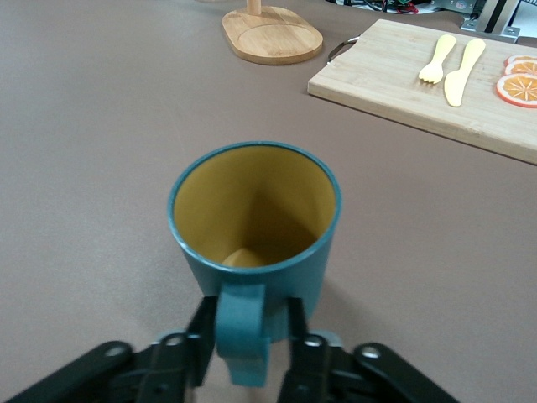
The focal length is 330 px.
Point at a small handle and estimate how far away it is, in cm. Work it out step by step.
Location: (243, 346)
Opposite edges: (216, 335), (263, 335)
Span in pixels = 263 - 216 = 47 px
Actual span ~ 1.9 cm
Depth = focal length * actual span / span in pixels = 330 * 1.9 / 47 = 13.3 cm
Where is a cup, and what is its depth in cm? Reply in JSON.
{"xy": [254, 207], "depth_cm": 20.2}
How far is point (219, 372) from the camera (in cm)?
19.3
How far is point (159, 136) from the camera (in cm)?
34.9
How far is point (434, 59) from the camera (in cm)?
40.7
